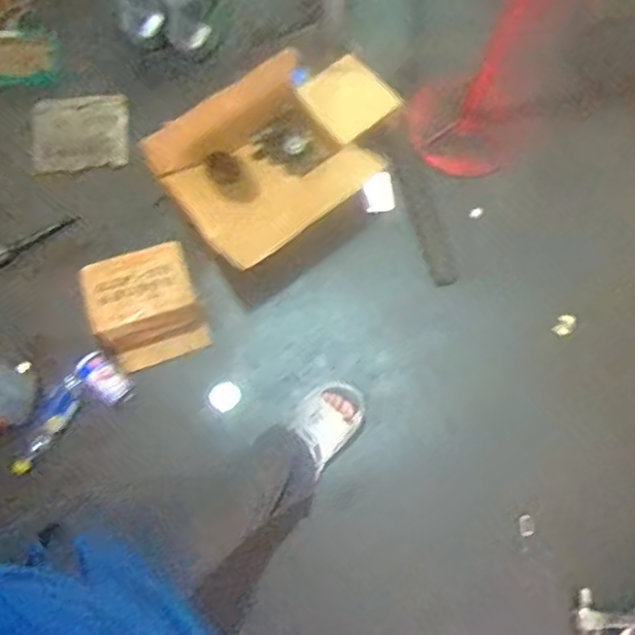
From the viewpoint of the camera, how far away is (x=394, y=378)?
5.314 feet

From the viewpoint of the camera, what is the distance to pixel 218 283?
1680 mm

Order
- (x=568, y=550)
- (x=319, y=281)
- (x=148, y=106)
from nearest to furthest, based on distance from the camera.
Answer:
(x=568, y=550) < (x=319, y=281) < (x=148, y=106)

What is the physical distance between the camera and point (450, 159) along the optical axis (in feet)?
5.586

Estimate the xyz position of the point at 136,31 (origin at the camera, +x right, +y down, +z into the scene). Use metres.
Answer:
(-0.468, -0.740, 1.739)

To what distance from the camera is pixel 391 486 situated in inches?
63.08

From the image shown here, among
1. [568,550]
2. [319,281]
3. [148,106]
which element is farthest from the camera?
[148,106]

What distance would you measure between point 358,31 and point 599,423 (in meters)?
1.183

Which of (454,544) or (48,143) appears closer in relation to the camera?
(454,544)

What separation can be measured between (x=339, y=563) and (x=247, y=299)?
26.43 inches

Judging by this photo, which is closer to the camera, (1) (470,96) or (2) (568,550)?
(2) (568,550)

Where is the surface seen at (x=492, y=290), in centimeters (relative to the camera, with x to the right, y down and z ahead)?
(44.2, -6.9, 169.9)

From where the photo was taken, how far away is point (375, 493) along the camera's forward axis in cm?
160.3

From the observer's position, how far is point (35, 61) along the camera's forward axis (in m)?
1.818

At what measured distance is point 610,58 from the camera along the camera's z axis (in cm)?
184.8

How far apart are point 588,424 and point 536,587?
39.8 cm

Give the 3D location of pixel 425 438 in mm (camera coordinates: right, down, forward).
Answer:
(258, 290, 1607)

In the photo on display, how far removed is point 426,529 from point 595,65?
1.331 meters

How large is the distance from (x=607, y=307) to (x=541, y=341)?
20.0cm

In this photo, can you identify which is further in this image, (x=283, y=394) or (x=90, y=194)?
(x=90, y=194)

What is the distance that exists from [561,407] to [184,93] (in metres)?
1.292

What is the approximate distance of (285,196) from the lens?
1.648 meters

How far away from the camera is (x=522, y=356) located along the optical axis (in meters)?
1.670
